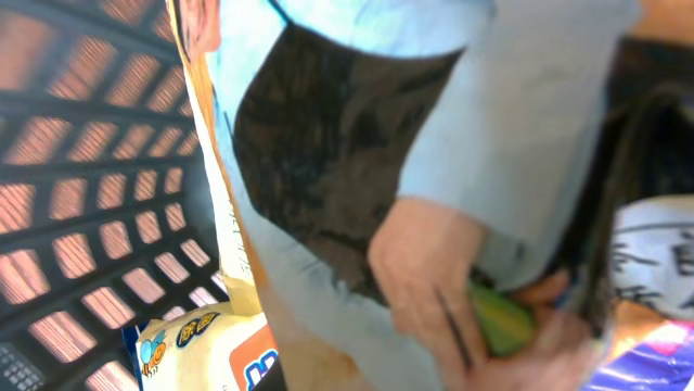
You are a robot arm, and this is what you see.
[INFO] depth gap the surface at (x=214, y=289) vs the surface at (x=129, y=325): 5.6 centimetres
[INFO] distance from camera to the surface at (x=28, y=267): 15.3 centimetres
[INFO] the surface at (x=90, y=310) depth value: 16.7 centimetres
[INFO] the surface at (x=23, y=239) depth from viewpoint: 15.2 centimetres
[INFO] camera range to the surface at (x=92, y=153): 16.3 centimetres
[INFO] spatial distance the surface at (x=23, y=239) to the surface at (x=28, y=267): 1.3 centimetres
